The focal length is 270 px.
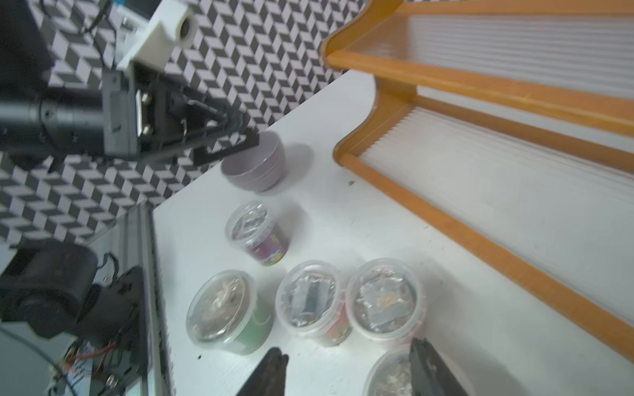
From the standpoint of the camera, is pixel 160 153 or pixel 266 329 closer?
pixel 160 153

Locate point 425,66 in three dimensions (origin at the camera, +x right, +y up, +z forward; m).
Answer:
(0.096, 0.108, 0.238)

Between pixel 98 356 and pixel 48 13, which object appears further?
pixel 48 13

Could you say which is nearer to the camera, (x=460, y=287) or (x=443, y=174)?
(x=460, y=287)

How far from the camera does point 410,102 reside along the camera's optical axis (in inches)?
18.62

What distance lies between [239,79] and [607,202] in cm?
65.6

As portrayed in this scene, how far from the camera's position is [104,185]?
0.594m

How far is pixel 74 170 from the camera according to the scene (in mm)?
557

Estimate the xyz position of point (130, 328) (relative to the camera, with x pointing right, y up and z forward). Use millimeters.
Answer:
(-251, -165, 378)

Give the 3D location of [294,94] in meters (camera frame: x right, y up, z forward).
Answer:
(-0.057, 0.255, 0.720)

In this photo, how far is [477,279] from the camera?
0.874 ft

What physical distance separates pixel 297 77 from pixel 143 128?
1.837 feet

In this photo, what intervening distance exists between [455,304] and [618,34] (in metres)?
0.233

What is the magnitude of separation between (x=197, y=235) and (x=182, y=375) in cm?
20.8

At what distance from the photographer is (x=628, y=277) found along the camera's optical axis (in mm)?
221

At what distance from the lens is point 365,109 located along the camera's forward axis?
522 millimetres

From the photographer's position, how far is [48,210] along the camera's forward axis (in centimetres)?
56.2

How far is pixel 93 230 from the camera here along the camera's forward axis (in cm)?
62.0

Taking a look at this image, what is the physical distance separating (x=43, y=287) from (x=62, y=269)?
24 mm

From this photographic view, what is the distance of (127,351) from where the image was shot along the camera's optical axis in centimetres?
35.4

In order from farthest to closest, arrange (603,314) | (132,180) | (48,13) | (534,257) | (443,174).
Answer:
(132,180)
(48,13)
(443,174)
(534,257)
(603,314)

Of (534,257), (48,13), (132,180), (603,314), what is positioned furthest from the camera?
(132,180)

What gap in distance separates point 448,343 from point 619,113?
197 mm
